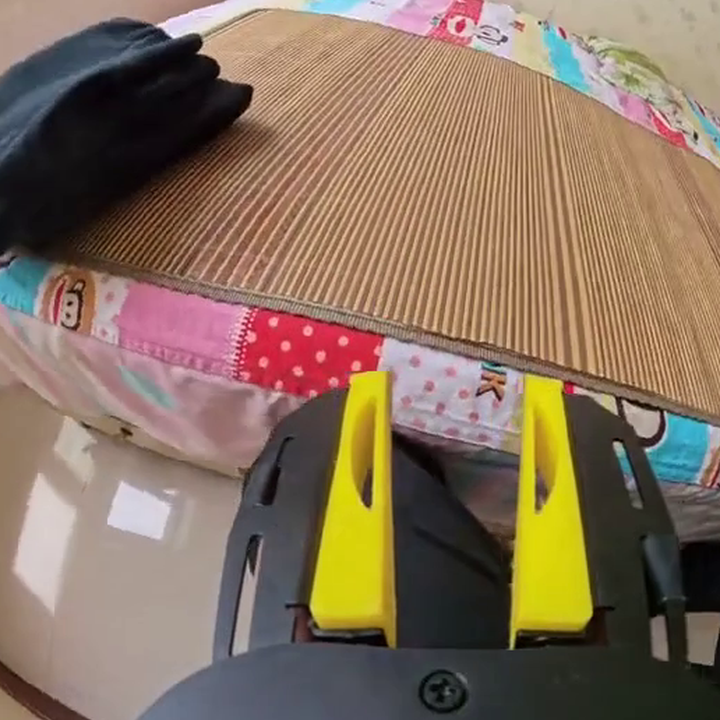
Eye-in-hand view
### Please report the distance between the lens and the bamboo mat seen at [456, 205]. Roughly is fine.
44 cm.

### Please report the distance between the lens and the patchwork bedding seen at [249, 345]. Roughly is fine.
34 cm.

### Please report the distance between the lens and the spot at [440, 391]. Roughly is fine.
33 cm.

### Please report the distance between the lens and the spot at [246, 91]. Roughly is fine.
46 cm.

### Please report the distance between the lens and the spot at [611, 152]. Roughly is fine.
61 cm.

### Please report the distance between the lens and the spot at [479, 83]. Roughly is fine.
66 cm.

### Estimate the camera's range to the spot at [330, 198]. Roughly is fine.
43 cm.

